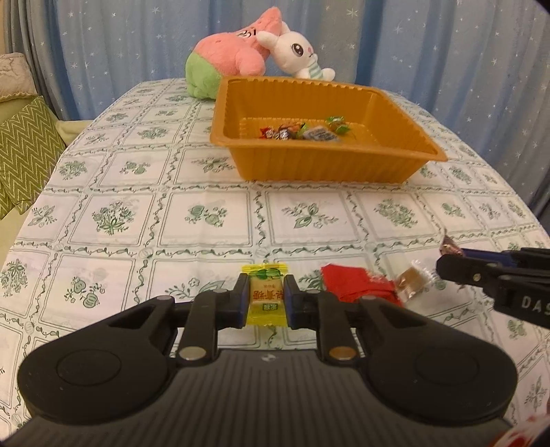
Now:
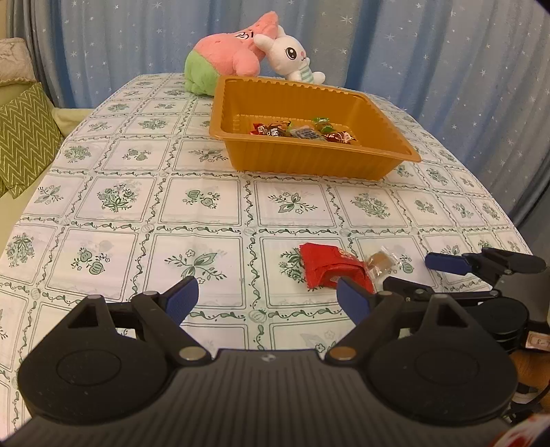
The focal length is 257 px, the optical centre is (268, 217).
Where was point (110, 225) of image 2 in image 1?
[105, 250]
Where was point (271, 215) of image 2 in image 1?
[285, 231]
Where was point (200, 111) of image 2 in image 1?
[204, 116]
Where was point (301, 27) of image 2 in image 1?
[306, 23]
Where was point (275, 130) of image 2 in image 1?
[284, 132]
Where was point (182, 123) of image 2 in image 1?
[183, 131]
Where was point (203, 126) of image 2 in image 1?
[206, 132]
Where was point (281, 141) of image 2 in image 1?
[293, 145]
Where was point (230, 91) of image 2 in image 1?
[234, 92]
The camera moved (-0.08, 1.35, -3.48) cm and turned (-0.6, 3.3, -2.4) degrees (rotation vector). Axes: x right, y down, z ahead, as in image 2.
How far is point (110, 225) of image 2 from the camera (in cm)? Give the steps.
Same point in image 1: (105, 250)
Lens distortion: too large to triangulate
Depth by eye ≈ 22.5 cm
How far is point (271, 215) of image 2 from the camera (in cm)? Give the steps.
Same point in image 1: (285, 231)
Lens distortion: small
Corrected for the turn = (285, 231) rotated by (0.6, -3.3, 2.4) degrees = (270, 229)
Disparity in y = 229 − 215 = 14 px
Pixels from centre = 229 − 217 = 12 px
Depth = (focal length × move down − pixels from centre × move ahead) ÷ disparity = (257 × 1.35 − 12 × (-3.48)) ÷ 14 = (346.95 − (-41.76)) ÷ 14 = 388.71 ÷ 14 = 27.8 cm
